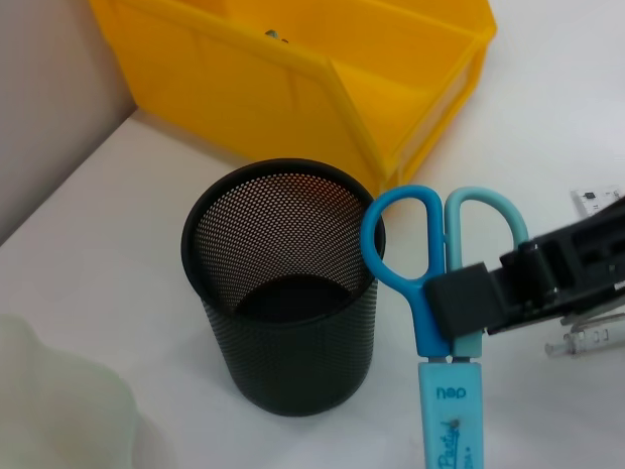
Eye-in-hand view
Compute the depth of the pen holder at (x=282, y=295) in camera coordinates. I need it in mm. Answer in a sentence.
The depth of the pen holder at (x=282, y=295) is 341 millimeters.

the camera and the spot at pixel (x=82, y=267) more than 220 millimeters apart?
yes

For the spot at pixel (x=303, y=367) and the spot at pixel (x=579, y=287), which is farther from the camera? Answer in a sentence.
Seen from the camera, of the spot at pixel (x=303, y=367) and the spot at pixel (x=579, y=287) the further one is the spot at pixel (x=303, y=367).

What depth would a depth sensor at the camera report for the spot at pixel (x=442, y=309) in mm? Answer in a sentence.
The estimated depth of the spot at pixel (x=442, y=309) from the camera is 194 millimeters.

